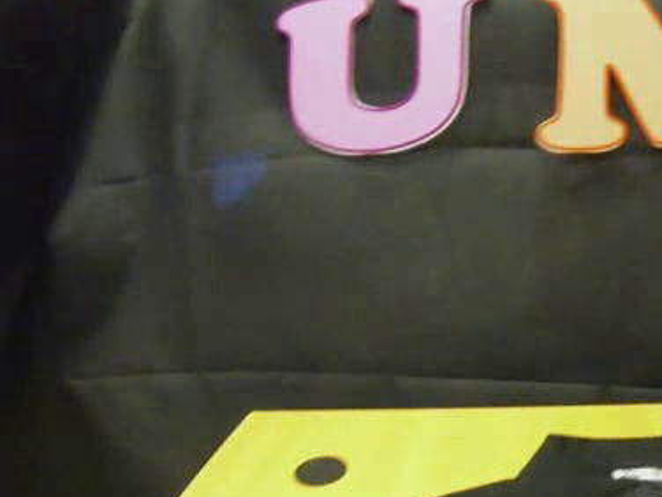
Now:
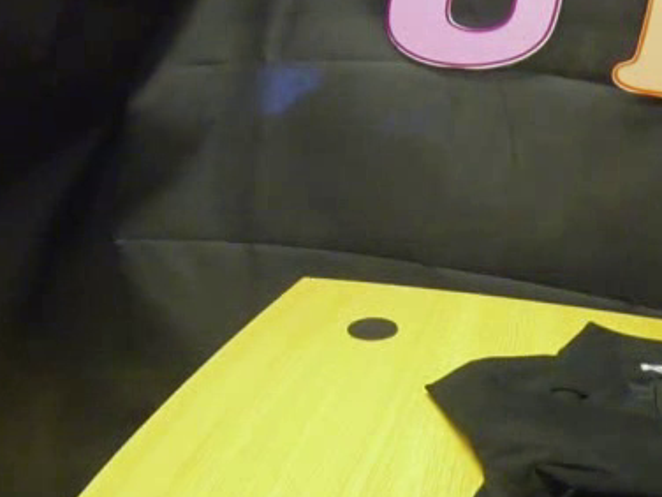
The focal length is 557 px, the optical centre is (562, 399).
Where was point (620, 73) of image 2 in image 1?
[545, 132]
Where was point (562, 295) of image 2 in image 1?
[529, 390]
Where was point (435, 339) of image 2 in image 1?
[387, 476]
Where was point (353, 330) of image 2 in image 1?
[300, 475]
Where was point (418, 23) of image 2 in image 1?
[323, 109]
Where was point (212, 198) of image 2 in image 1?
[151, 325]
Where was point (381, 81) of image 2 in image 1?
[297, 180]
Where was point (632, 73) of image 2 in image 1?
[558, 130]
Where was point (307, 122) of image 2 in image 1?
[228, 235]
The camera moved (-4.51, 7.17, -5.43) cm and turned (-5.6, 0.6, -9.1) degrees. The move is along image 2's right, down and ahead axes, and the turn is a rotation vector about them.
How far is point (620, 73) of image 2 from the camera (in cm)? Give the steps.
In image 1: (545, 132)
Lens distortion: too large to triangulate
Depth by eye ≈ 63.3 cm
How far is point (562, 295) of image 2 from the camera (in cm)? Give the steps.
In image 1: (529, 390)
Lens distortion: too large to triangulate
Depth by eye ≈ 83.3 cm
